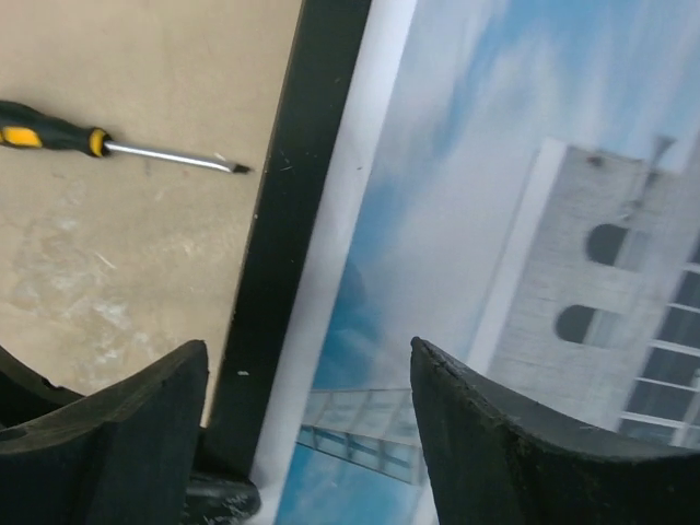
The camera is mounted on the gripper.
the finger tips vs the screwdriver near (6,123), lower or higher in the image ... lower
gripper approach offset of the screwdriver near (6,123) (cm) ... 19.6
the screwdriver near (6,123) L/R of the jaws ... left
